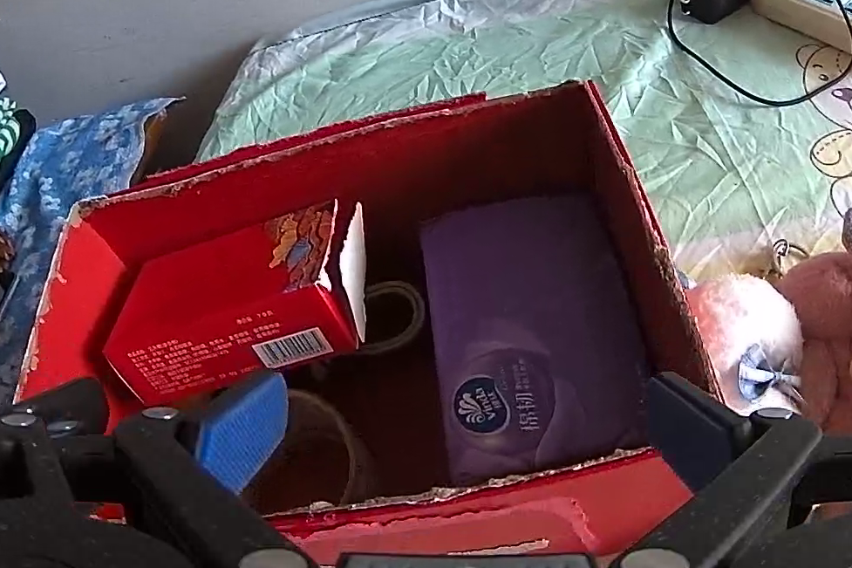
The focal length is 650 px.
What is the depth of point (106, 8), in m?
0.65
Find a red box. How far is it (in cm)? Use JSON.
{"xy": [420, 165], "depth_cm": 33.2}
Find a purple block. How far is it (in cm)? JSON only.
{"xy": [536, 338], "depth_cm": 28.5}
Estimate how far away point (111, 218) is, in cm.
32.6
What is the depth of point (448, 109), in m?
0.31
